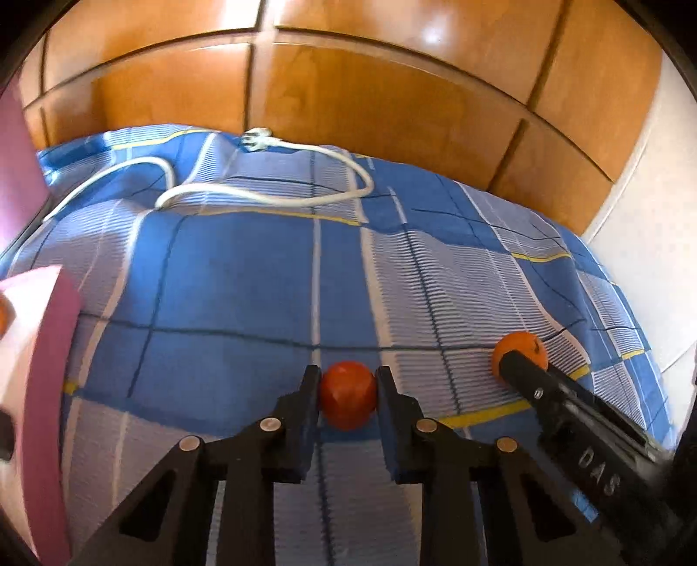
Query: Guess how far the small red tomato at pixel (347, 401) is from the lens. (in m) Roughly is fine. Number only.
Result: 0.10
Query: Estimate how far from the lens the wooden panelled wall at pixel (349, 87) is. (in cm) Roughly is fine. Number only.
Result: 25
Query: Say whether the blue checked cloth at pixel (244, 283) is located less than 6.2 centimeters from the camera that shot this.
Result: nope
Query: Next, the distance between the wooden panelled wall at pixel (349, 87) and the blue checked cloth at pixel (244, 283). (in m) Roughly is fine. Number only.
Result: 0.28
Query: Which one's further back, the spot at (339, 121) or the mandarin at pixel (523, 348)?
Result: spot at (339, 121)
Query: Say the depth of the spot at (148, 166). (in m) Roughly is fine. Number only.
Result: 0.21
